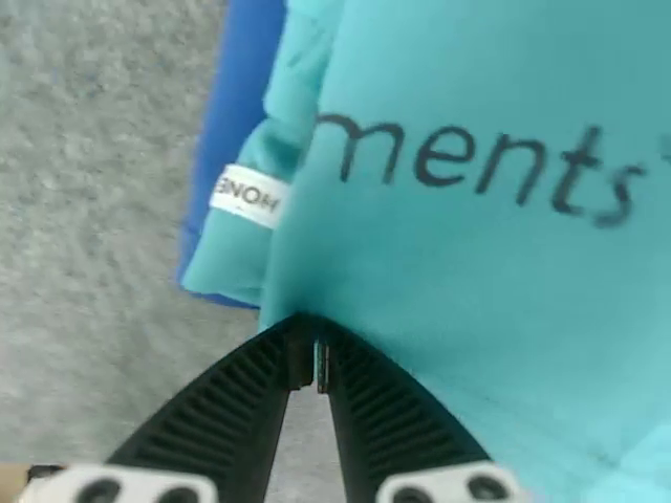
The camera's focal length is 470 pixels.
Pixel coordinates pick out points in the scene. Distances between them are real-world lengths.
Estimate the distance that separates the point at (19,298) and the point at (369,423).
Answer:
7.0 inches
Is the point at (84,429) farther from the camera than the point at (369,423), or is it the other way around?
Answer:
the point at (84,429)
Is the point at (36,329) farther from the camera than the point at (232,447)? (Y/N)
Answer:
Y
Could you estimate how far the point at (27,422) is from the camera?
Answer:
9.0 inches
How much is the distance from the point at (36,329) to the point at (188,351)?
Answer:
2.6 inches
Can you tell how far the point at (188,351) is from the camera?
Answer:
8.0 inches
